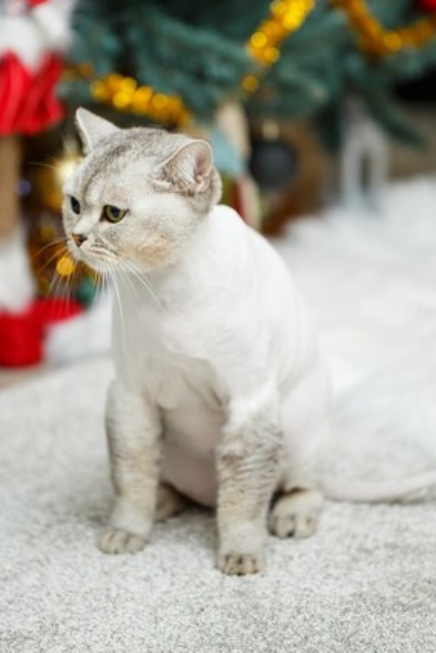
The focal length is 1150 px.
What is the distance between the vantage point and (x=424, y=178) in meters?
2.51

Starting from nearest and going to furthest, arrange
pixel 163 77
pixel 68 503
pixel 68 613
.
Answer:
pixel 68 613, pixel 68 503, pixel 163 77

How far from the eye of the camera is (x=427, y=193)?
2.37 meters

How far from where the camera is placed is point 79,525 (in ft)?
3.96

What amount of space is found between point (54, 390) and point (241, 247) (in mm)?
549

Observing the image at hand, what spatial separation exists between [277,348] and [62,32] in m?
0.64

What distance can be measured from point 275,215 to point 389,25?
1.37 feet

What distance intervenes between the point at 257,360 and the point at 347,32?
3.62 feet

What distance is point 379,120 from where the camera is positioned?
2243 millimetres

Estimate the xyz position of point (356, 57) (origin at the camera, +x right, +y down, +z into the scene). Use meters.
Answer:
(0.26, -0.49, 2.09)

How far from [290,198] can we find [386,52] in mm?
375

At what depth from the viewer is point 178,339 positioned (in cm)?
105

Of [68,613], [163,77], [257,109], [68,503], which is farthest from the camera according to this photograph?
[257,109]

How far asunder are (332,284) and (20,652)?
1055mm

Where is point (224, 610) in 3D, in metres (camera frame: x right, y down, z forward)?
(0.01, 0.26, 1.05)

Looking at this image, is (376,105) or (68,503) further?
(376,105)

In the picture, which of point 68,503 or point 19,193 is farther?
point 19,193

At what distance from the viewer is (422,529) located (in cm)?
119

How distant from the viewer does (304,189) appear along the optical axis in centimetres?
245

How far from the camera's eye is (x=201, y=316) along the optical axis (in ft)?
3.41

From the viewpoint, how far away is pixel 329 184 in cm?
241

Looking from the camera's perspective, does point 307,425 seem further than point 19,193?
No

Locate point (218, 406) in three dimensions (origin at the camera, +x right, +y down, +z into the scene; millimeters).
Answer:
(1, 77, 1111)
